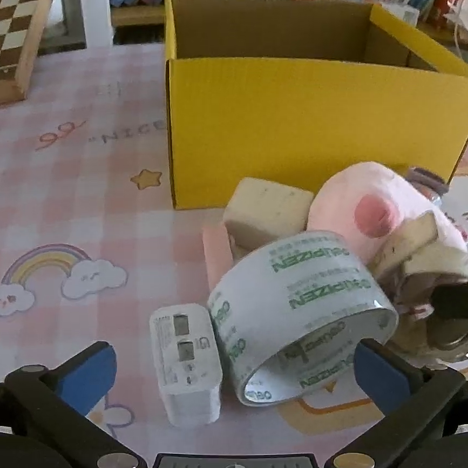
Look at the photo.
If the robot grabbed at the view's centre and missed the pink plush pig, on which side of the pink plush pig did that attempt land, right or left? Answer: Left
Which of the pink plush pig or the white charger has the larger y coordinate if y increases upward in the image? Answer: The pink plush pig
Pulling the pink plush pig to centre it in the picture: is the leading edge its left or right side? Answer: Left
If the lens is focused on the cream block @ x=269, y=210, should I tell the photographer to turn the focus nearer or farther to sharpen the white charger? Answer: Nearer
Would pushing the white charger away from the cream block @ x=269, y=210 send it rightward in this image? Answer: No
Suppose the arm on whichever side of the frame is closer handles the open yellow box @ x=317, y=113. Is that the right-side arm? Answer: Yes
